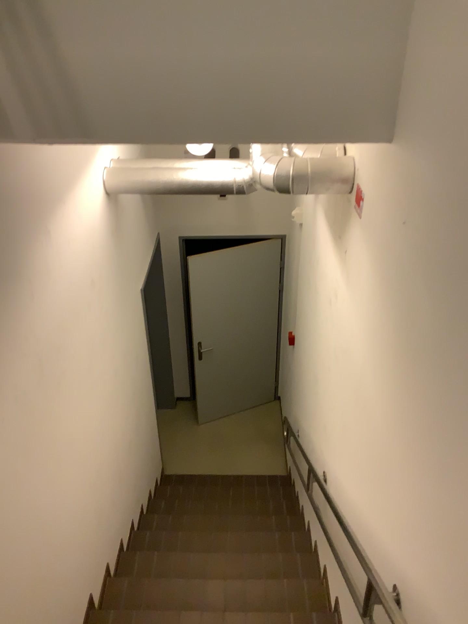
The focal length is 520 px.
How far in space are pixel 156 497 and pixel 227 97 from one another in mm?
3434

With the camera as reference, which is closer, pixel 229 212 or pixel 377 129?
pixel 377 129

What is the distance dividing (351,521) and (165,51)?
1.87 meters

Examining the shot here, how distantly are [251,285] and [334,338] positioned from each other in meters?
2.46

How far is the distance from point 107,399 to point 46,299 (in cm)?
109

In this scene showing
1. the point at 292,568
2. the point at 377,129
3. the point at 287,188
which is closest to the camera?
the point at 377,129

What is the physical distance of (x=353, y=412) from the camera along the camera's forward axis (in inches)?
83.7

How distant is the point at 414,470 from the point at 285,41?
1196 mm

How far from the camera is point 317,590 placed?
8.90ft

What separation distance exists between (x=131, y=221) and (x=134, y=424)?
1.39 metres

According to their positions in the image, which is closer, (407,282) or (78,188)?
(407,282)

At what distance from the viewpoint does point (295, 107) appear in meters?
1.49

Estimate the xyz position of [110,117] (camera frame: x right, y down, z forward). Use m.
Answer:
(-0.36, -0.55, 1.51)

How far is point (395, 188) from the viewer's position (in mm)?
1518

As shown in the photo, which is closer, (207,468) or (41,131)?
(41,131)

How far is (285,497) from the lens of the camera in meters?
4.16

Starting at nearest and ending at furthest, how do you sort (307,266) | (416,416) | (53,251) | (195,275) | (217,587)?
(416,416), (53,251), (217,587), (307,266), (195,275)

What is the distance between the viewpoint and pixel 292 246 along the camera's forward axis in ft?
15.1

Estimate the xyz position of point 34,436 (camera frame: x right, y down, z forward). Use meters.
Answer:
(-0.70, 0.46, 1.82)

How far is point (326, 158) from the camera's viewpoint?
2074 millimetres

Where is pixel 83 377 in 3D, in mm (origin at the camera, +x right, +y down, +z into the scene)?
(-703, 340, 2424)

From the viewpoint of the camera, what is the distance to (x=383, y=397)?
167cm

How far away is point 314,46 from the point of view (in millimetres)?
1406
